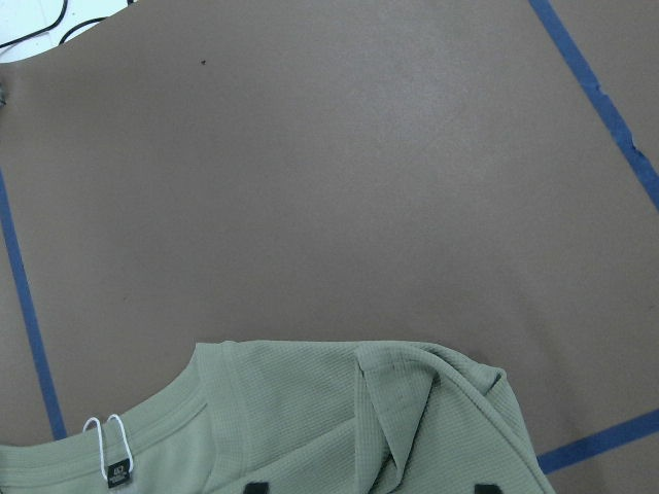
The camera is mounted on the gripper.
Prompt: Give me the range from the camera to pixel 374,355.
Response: 28 centimeters.

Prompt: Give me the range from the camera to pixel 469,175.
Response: 29 centimeters.

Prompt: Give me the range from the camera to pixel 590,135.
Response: 27 centimeters.

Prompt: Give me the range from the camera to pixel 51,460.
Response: 31 centimeters.

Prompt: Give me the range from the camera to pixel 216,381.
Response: 29 centimeters.

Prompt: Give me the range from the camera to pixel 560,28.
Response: 29 centimeters.

